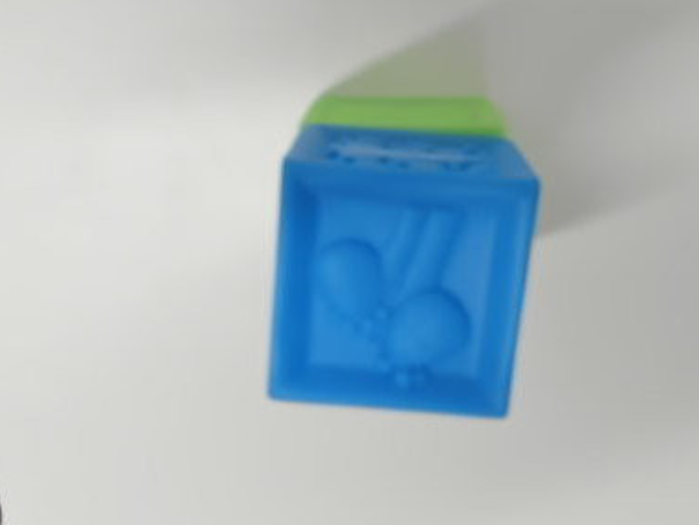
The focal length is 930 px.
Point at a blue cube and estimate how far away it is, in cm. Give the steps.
Location: (405, 226)
Endpoints: (277, 259), (524, 279)
Size in the image = √((524 − 277)² + (279 − 259)²) = 248 px
Actual size ≈ 5.2 cm
Depth = focal length × actual size / size in the image = 930 × 5.2 / 248 = 19.5 cm
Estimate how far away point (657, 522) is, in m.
0.336
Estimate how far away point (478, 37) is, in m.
0.287
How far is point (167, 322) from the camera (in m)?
0.316
